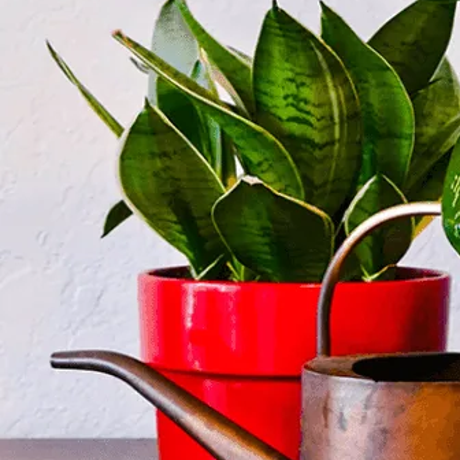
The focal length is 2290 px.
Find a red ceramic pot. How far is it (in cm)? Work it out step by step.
Pixel: (263, 366)
Edge pixels: (158, 441), (426, 270)
Apparent size = √((426 - 158)² + (441 - 270)²) = 318 px
Actual size ≈ 17.9 cm
Depth = focal length × actual size / apparent size = 2290 × 17.9 / 318 = 128.9 cm
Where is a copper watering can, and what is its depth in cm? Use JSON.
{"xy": [404, 459], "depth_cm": 113.7}
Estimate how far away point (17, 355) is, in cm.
162.6
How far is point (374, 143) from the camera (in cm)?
135.0
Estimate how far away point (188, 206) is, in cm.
132.4
